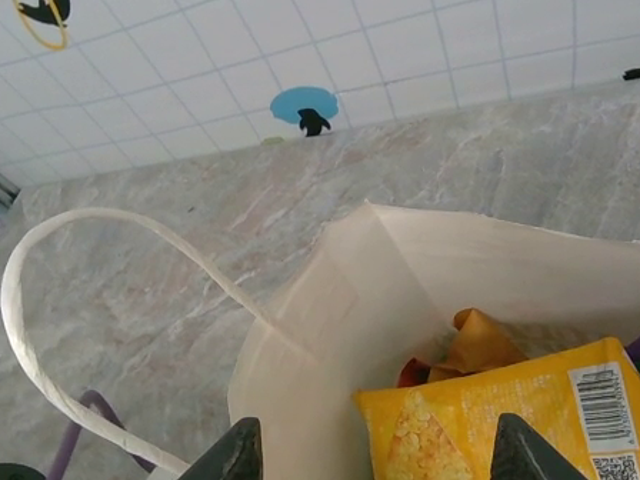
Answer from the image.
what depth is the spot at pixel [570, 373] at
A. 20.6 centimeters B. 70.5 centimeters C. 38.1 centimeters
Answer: A
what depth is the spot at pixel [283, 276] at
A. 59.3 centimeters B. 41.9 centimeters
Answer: A
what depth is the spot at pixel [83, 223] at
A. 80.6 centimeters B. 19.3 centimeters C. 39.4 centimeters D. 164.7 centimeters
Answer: A
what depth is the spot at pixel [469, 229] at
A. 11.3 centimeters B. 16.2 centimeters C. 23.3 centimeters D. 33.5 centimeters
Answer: C
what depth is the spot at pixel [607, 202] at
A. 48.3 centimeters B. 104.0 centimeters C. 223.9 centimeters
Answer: A
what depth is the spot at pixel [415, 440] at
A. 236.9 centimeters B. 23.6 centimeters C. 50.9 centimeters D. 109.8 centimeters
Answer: B
